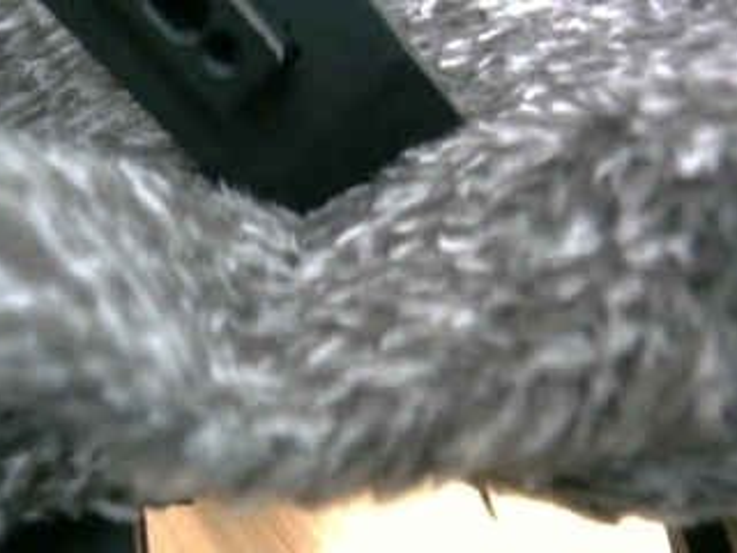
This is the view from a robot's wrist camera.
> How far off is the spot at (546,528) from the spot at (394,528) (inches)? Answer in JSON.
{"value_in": 2.2}
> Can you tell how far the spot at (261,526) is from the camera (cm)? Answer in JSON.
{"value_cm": 14.8}
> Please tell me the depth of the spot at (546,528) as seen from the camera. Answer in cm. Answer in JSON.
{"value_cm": 17.7}
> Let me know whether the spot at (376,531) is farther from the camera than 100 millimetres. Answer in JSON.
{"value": true}
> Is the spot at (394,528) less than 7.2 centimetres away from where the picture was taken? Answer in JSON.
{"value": false}
